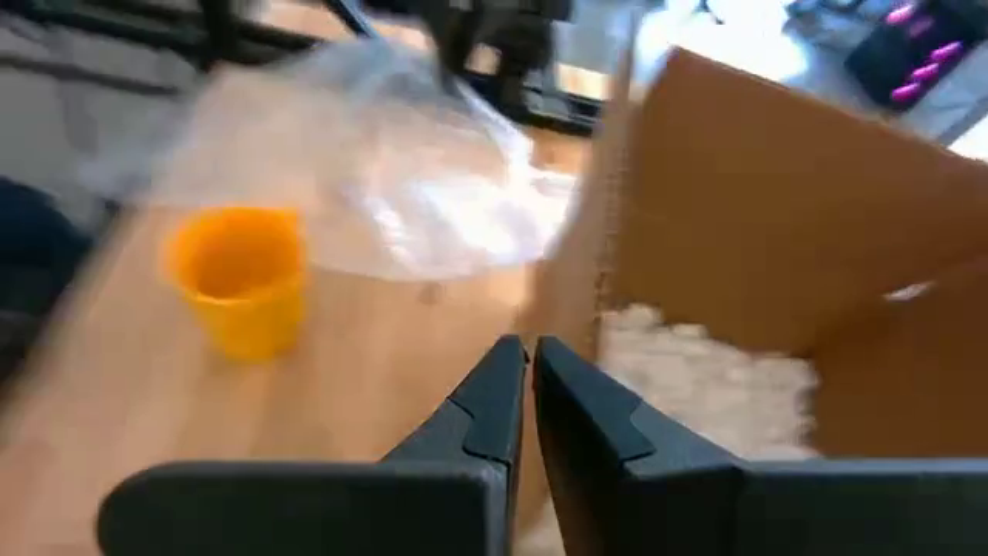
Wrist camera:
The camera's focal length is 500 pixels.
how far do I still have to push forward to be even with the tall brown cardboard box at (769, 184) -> About 21.3 centimeters along the axis.
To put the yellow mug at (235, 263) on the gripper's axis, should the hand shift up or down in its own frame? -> It's down in the gripper's frame.
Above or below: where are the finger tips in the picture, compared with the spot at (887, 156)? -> The finger tips appear below the spot at (887, 156) in the picture.
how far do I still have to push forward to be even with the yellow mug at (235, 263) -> About 24.9 centimeters along the axis.
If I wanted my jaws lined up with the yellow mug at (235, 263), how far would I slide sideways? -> 19.9 centimeters to the left or so.
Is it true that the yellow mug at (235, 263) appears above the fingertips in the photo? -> Yes.
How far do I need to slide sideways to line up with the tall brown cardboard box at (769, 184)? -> Something like 16.1 centimeters to the right.
